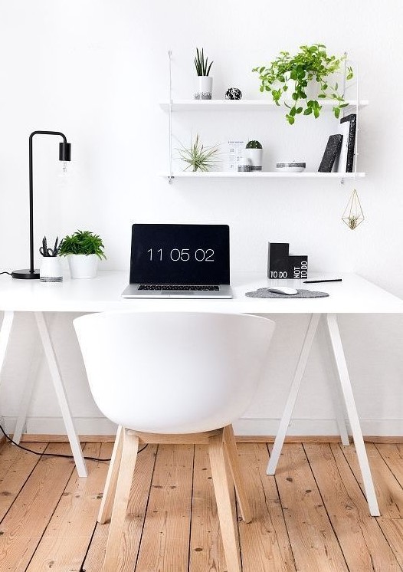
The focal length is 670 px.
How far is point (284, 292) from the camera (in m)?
2.37
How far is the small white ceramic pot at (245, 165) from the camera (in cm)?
273.2
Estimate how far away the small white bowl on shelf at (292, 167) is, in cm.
271.5
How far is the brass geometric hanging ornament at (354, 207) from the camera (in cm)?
291.4
